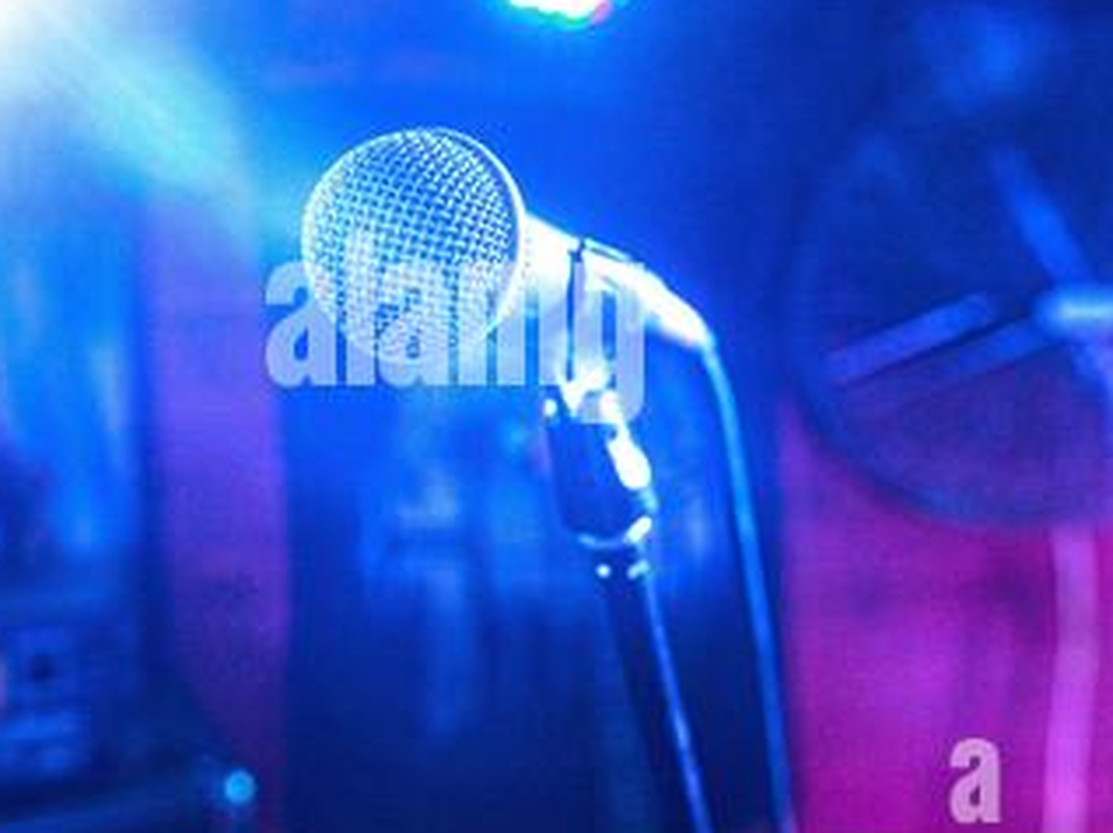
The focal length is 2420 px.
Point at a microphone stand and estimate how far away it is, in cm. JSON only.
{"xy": [628, 589], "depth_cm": 58.4}
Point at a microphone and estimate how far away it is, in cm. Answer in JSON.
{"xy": [460, 253], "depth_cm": 52.9}
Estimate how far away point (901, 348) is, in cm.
67.6
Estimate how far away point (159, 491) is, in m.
0.636
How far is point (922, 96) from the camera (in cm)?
68.5
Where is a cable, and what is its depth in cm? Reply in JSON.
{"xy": [757, 607], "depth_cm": 65.5}
